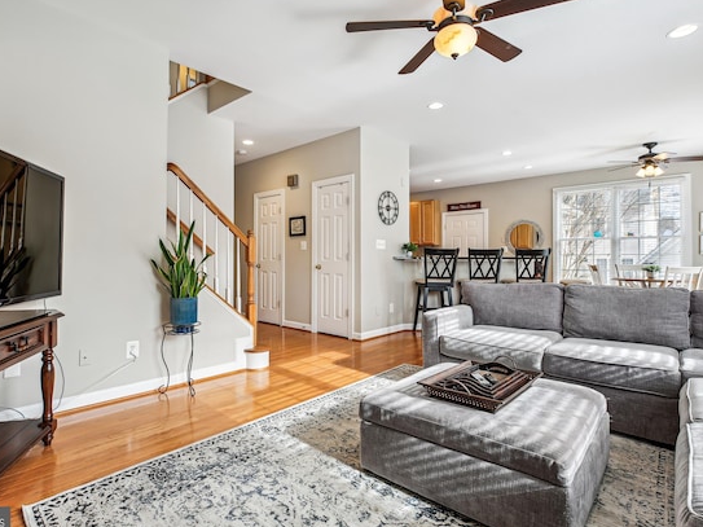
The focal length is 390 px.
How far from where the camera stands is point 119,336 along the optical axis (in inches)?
109

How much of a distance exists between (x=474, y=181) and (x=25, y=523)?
334 inches

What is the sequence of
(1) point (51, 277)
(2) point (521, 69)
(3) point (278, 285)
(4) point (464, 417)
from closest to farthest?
(4) point (464, 417) → (1) point (51, 277) → (2) point (521, 69) → (3) point (278, 285)

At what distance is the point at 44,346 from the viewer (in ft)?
6.57

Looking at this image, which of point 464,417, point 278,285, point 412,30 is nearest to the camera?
point 464,417

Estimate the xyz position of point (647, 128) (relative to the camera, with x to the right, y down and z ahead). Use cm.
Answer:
(373, -170, 507)

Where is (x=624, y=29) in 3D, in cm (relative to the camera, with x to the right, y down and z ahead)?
(193, -166, 283)

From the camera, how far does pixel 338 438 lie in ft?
7.17

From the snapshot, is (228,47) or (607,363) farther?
(228,47)

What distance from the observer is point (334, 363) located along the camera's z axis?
3790mm

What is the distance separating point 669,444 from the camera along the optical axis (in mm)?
2161

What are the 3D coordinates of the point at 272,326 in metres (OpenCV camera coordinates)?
(-1.19, 0.95, 5.80)

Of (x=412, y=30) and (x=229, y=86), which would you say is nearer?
(x=412, y=30)

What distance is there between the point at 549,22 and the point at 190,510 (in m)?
3.54

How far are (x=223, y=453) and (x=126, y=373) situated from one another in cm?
129

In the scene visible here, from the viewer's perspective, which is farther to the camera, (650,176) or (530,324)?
(650,176)

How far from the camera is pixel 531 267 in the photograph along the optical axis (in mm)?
5104

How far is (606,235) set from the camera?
7.21 m

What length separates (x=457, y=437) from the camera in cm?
154

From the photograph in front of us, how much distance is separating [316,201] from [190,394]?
3124 mm

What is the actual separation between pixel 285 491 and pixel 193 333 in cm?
165

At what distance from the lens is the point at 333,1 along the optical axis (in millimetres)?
2463

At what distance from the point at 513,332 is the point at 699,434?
1.65m
